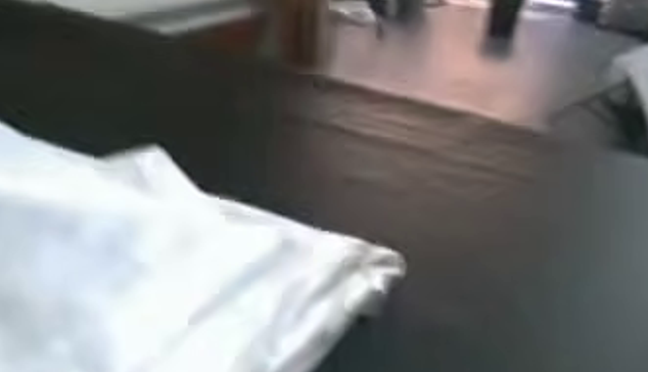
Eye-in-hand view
**Camera distance of the spot at pixel (410, 81), in centimeters? Tell me briefly.**
Estimated at 363.9 cm.

**i need the depth for the spot at pixel (388, 243)
[centimeters] Tell me briefly.**
About 35.1 cm from the camera.

**Which has the lower depth value, the spot at pixel (114, 282) or the spot at pixel (304, 155)? Answer in a sentence.**
It looks like the spot at pixel (114, 282) is nearer.

**Please compute the straight-line distance between the spot at pixel (216, 100) and the spot at pixel (410, 81). [centimeters] Tell me briefly.**
320.0 cm

**In this picture, how far from the camera is the spot at pixel (284, 153), in centimeters? Tell me briefly.**
About 44.9 cm.

**What's the depth to the spot at pixel (245, 36), in centimeters? Tell me briefly.**
122.5 cm, roughly.

**If I'm looking through this camera, how far away is the spot at pixel (216, 100), in centimeters? Tell me briefly.**
52.9 cm.

**Could you tell me how far apart the spot at pixel (304, 155) and the spot at pixel (284, 153) really are, in centimeters? Answer in a sentence.**
It comes to 1.3 cm.

